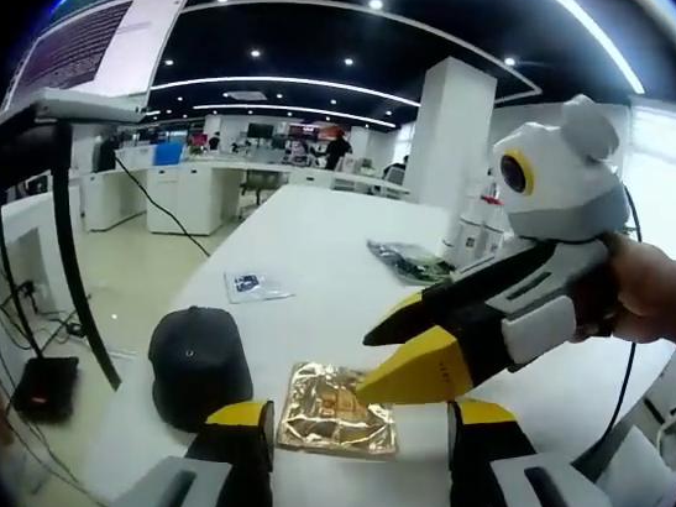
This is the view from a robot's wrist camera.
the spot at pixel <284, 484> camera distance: 7.8 centimeters
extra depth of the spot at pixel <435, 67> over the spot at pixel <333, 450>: 245.2 centimeters
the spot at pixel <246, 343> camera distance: 16.5 centimeters
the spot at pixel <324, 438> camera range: 10.5 centimeters
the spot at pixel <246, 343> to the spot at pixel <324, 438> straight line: 8.7 centimeters
